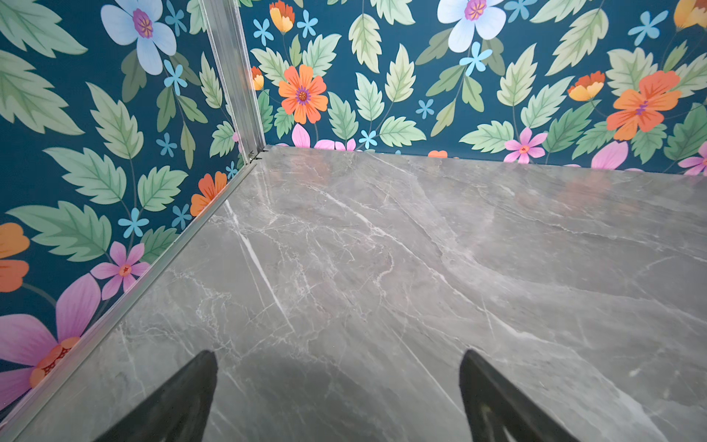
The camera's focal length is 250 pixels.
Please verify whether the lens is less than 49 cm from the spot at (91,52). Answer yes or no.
yes
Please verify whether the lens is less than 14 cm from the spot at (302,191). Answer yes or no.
no
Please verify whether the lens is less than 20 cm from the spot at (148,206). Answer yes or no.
no
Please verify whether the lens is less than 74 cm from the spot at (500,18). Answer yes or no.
yes
